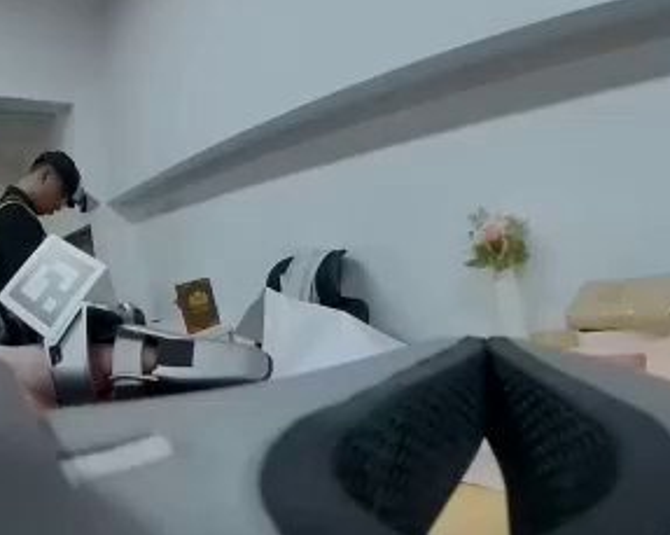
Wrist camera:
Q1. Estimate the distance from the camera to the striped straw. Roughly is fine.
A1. There isn't a striped straw in this view.

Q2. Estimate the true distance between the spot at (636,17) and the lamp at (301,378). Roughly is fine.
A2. The camera can't see the lamp from here.

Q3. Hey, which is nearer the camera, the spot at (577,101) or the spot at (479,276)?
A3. the spot at (577,101)

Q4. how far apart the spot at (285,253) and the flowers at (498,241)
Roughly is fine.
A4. 88 cm

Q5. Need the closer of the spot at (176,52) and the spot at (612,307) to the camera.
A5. the spot at (612,307)

